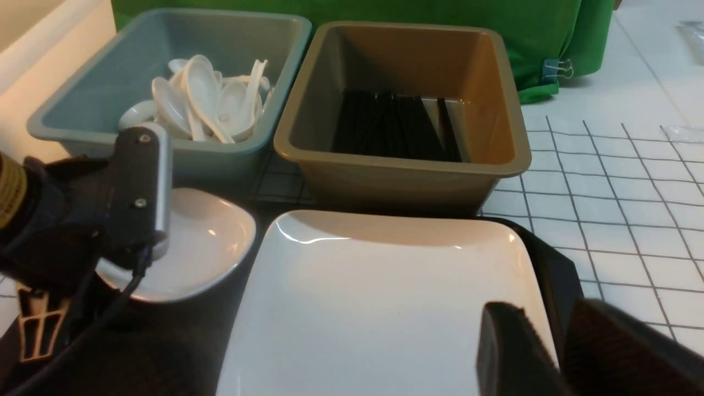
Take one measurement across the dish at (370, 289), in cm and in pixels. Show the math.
Physical size ≈ 24.4 cm
Opposite edges: (241, 302), (543, 305)
Size in pixels = √((543 − 241)² + (305 − 302)²) = 302 px
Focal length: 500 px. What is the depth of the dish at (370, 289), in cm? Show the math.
Depth = focal length × physical size ÷ size in pixels = 500 × 24.4 ÷ 302 = 40.4 cm
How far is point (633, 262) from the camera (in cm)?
47.0
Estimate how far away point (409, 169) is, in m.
0.424
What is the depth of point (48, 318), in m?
0.295
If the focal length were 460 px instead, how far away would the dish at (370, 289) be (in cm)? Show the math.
Depth = focal length × physical size ÷ size in pixels = 460 × 24.4 ÷ 302 = 37.2 cm
